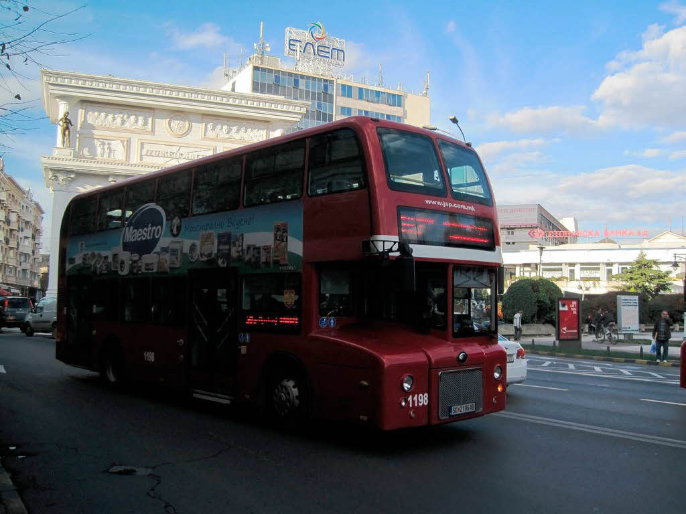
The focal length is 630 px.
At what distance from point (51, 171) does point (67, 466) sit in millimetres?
50315

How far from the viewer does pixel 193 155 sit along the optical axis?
54.2 metres

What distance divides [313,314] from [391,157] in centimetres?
221

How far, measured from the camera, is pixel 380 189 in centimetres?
735

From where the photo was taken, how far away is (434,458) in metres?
7.09

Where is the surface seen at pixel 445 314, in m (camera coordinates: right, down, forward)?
(1.27, 0.71, 7.81)

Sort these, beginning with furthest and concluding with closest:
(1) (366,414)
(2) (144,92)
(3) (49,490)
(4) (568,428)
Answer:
(2) (144,92), (4) (568,428), (1) (366,414), (3) (49,490)

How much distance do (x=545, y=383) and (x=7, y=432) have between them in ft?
36.2

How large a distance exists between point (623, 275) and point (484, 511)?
71.3m

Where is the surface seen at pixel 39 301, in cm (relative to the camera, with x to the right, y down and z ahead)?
(-1514, 222, 3133)

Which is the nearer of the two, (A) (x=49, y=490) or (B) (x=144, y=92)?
(A) (x=49, y=490)

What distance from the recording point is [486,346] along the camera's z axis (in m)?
8.23

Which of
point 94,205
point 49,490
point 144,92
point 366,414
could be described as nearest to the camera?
point 49,490

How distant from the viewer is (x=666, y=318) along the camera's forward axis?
2081 centimetres

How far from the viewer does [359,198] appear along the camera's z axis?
7.55 meters

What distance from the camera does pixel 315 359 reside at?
7.87 metres

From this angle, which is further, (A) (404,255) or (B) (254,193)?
(B) (254,193)

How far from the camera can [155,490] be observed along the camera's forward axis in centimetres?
592

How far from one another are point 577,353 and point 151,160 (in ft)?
132

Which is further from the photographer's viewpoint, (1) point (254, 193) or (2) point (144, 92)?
(2) point (144, 92)

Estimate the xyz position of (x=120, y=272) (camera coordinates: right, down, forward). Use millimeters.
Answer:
(-4433, 314, 12523)

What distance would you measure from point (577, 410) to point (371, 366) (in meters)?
5.16

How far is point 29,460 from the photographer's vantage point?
7.04 m
